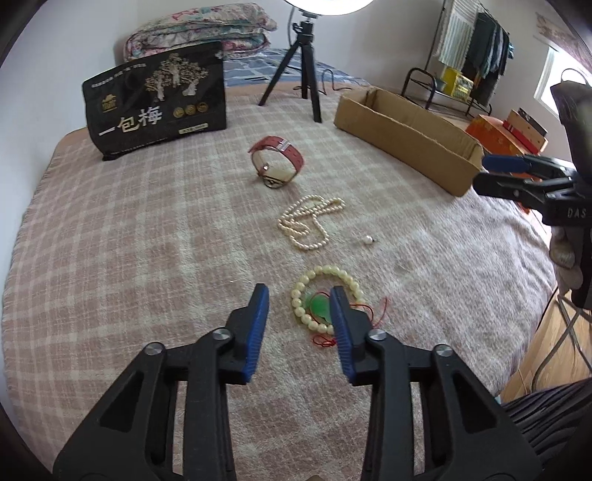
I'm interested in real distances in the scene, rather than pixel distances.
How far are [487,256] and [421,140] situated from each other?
0.191 metres

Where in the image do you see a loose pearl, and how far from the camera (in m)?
[367,240], 0.221 m

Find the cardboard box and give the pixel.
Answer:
(406, 125)

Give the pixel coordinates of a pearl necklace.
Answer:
[311,222]

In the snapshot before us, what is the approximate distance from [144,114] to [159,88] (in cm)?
4.7

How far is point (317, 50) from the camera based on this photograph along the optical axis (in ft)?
4.474

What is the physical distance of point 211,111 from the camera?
306mm

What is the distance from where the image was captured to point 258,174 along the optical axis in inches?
10.32

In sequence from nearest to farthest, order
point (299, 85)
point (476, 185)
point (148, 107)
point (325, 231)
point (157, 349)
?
point (157, 349) < point (476, 185) < point (325, 231) < point (148, 107) < point (299, 85)

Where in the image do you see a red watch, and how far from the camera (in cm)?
(277, 162), 28.9 cm

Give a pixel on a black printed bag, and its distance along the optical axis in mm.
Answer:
(155, 103), 260 mm

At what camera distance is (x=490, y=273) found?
214mm

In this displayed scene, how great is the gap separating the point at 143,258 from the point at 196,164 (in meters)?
0.145

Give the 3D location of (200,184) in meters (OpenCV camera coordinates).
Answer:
(-0.115, -0.058, 0.251)

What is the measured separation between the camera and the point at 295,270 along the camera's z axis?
0.197 meters

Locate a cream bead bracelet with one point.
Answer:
(329, 270)

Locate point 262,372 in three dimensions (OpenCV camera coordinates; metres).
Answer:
(-0.025, 0.102, 0.143)

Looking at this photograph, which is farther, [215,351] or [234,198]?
[234,198]

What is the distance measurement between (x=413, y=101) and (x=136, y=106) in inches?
90.87

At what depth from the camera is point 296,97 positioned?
1.519 feet

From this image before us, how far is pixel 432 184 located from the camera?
0.306m

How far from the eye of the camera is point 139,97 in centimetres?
23.8

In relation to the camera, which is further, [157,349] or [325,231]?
[325,231]
